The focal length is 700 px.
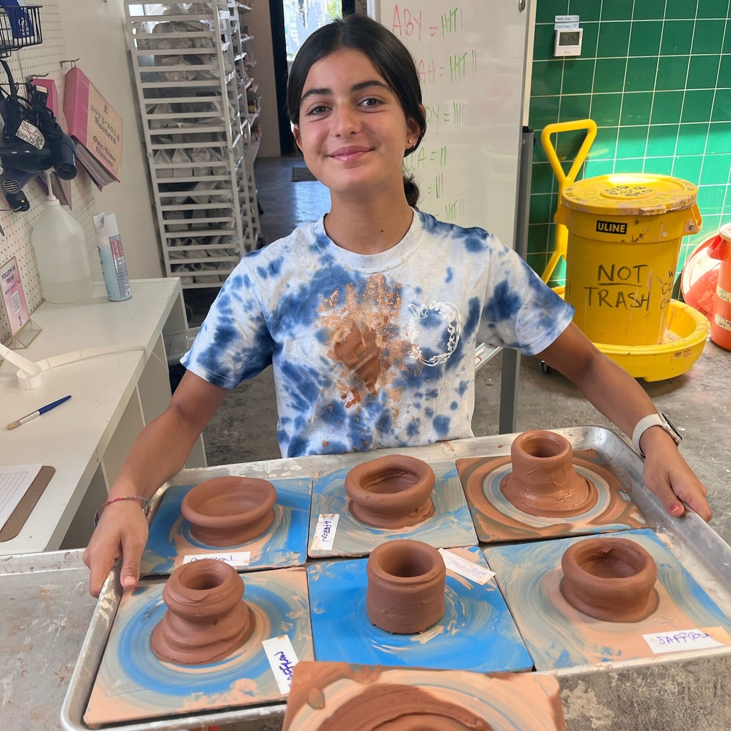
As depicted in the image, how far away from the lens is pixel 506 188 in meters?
2.52

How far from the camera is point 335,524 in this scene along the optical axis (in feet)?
3.36

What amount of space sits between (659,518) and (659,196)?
2327 millimetres

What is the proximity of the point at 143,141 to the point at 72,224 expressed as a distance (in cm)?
181

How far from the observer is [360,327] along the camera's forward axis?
1.29 meters

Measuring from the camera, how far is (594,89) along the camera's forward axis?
361cm

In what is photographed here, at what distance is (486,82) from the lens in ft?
7.50

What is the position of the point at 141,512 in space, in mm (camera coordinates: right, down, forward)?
(-324, 213, 1014)

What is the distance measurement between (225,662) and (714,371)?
10.6 feet

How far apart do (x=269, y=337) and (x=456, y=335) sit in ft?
1.16

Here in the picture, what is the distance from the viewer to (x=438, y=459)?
3.91 feet

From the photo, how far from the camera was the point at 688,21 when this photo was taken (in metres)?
3.53

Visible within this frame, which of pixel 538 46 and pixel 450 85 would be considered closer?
pixel 450 85

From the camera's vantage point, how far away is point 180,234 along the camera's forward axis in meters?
3.83

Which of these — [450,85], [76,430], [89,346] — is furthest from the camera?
[450,85]

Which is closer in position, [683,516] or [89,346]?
[683,516]

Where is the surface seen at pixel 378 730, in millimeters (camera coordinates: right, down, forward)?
(13, 348, 669)

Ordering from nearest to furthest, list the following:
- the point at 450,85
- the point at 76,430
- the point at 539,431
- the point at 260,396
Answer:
the point at 539,431, the point at 76,430, the point at 450,85, the point at 260,396

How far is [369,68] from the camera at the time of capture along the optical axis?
3.99 feet

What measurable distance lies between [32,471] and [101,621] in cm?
52

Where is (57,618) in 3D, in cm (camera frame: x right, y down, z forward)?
(-43, 35, 97)

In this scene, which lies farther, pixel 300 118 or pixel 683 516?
pixel 300 118

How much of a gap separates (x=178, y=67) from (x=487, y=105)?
6.17 ft
